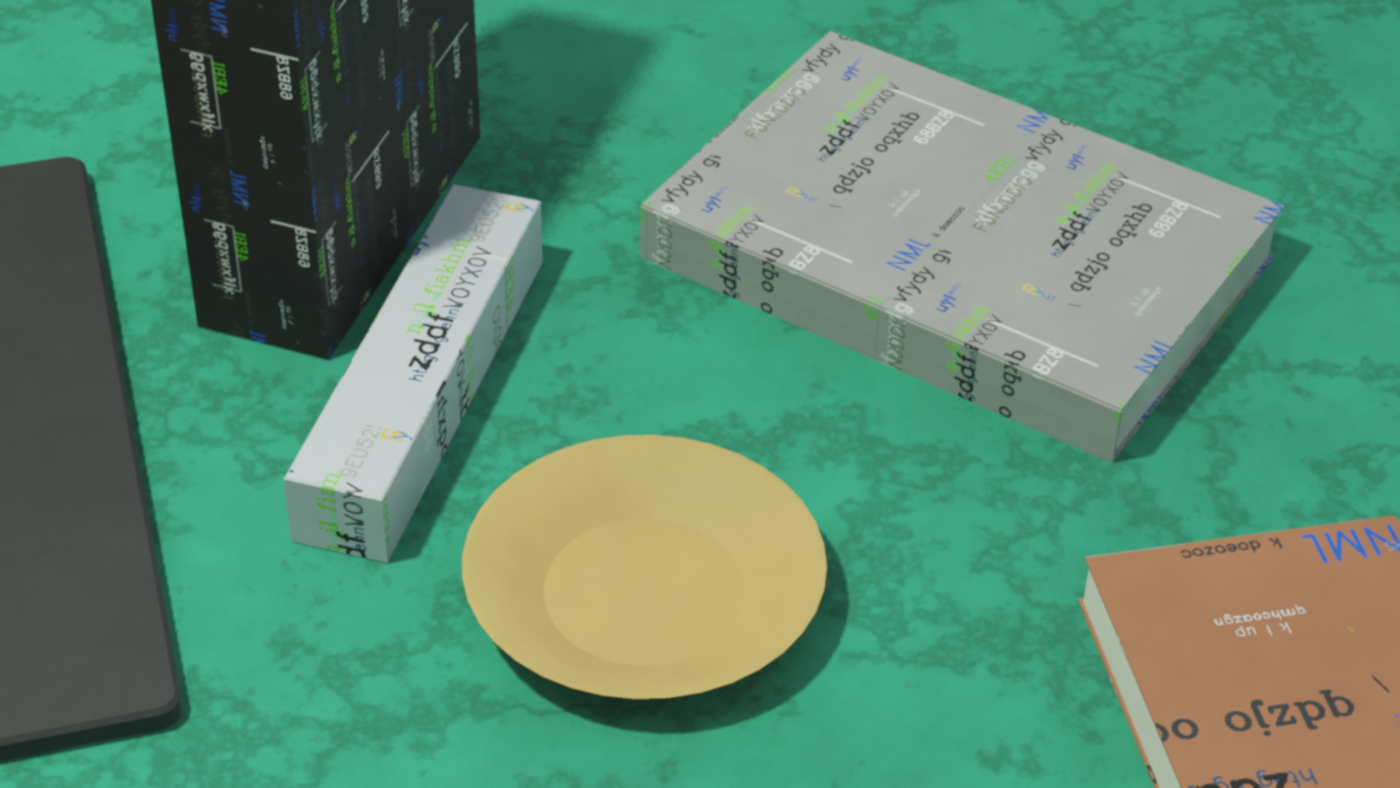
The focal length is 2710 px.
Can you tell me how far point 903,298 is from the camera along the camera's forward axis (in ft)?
3.792

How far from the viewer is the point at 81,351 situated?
1149 millimetres

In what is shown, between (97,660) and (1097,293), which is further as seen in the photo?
(1097,293)

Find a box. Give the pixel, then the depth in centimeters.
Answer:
[414,375], 110.5 centimeters

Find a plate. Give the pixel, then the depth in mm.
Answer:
(644, 566), 1073 mm

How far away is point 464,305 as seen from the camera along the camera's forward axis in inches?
44.80

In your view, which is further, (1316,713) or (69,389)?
(69,389)

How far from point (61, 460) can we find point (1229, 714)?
47.5 centimetres

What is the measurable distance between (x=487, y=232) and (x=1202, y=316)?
1.022 ft

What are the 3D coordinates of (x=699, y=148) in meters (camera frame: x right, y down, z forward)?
(0.000, -0.116, 1.280)

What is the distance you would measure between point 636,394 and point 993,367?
152mm

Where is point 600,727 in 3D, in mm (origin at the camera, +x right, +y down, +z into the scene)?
(-37, 125, 1017)

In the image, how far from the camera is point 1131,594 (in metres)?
1.038

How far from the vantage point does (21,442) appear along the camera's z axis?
110.7 cm

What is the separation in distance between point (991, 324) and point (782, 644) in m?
0.198

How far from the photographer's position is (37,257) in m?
1.194

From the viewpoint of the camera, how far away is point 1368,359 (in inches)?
46.36

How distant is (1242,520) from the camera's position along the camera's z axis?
1103 millimetres

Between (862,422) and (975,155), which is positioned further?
(975,155)
